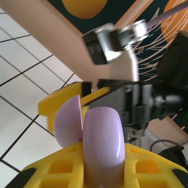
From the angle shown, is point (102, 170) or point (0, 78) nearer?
point (102, 170)

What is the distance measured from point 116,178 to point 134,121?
0.093m

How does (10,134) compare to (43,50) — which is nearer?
(10,134)

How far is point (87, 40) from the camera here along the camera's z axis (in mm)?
181

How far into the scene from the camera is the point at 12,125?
29.9 centimetres

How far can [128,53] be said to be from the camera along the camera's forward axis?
17.4 centimetres

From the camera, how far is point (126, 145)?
0.275 ft

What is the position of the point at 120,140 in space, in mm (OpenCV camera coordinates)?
(12, 21, 69)

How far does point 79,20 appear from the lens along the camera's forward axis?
574 millimetres

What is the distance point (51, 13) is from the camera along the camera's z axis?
0.579 m

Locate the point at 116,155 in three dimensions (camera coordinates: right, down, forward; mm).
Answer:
(10, 26, 65)

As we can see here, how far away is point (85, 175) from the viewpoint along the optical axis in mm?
67

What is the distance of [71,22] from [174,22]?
1.203ft

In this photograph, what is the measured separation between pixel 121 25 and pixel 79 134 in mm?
550

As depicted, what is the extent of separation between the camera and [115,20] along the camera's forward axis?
55.1 cm

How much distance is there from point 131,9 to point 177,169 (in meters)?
0.572

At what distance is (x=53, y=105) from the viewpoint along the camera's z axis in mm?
191

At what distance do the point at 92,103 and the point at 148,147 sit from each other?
0.577 m

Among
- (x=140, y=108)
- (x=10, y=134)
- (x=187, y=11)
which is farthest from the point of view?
(x=187, y=11)

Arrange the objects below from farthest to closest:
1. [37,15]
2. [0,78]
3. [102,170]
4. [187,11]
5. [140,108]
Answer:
[37,15] → [187,11] → [0,78] → [140,108] → [102,170]

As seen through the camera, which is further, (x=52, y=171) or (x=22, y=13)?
(x=22, y=13)

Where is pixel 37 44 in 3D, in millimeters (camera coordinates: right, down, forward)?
(-193, -170, 544)

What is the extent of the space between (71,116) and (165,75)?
152mm
